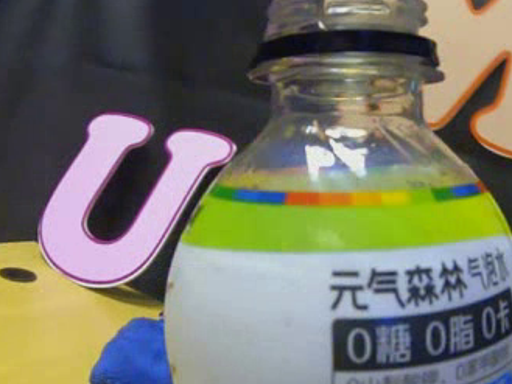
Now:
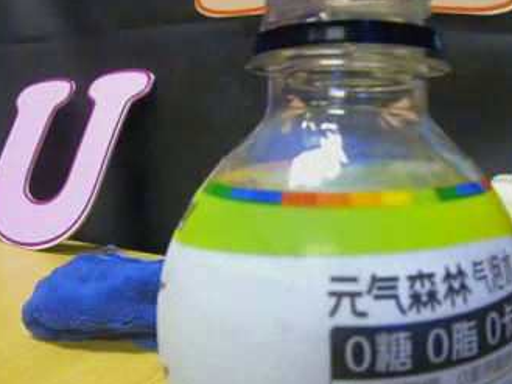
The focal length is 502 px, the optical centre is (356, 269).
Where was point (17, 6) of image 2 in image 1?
[110, 26]
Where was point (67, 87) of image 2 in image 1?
[145, 130]
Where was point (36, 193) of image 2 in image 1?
[96, 231]
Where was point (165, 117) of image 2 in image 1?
hidden
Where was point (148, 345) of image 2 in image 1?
out of view
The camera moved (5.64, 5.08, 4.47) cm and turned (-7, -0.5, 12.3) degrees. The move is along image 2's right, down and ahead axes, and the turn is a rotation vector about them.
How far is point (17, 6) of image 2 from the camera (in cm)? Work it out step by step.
Match in image 1: (110, 26)
Lens distortion: too large to triangulate
Depth ≈ 48.9 cm
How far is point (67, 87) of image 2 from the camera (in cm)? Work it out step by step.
Match in image 1: (145, 130)
Lens distortion: too large to triangulate
Depth ≈ 52.5 cm
